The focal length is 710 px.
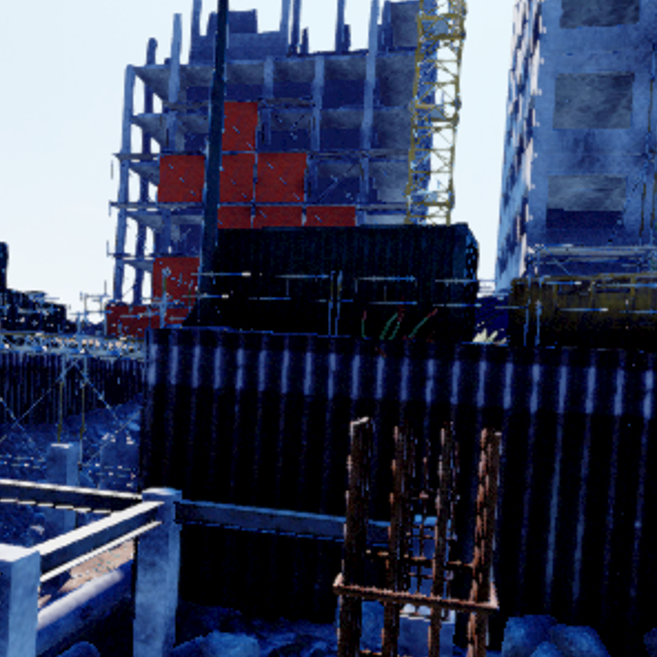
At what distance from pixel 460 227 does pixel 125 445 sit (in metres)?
14.7

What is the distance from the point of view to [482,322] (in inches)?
1056

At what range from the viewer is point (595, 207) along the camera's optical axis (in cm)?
3708

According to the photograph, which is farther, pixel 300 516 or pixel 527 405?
pixel 527 405

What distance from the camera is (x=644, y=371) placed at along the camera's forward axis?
14.0 meters

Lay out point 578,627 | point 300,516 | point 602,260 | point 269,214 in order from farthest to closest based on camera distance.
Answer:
point 269,214
point 602,260
point 578,627
point 300,516

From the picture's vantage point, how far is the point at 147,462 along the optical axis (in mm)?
15360

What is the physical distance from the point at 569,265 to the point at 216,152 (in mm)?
18043

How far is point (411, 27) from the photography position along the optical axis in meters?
69.1

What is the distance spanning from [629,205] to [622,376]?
57.8ft

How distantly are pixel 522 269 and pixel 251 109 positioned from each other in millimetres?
31987

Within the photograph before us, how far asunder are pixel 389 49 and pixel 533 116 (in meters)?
37.5

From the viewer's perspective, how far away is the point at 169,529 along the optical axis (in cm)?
1266

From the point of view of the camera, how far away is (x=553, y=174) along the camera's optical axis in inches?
1186

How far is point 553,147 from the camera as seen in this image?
3021 cm

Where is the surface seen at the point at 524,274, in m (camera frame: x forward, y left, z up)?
(30.12, -7.83, 2.06)

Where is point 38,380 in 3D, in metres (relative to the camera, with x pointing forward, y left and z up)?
(32.13, 13.69, -2.51)

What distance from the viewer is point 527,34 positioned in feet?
124

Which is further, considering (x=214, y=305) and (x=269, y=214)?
(x=269, y=214)

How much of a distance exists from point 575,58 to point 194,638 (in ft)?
87.3

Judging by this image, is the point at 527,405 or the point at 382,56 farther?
the point at 382,56

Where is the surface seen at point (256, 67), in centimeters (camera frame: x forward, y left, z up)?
(5904, 613, 2077)

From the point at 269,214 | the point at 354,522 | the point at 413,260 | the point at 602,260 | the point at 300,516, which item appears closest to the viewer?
the point at 354,522
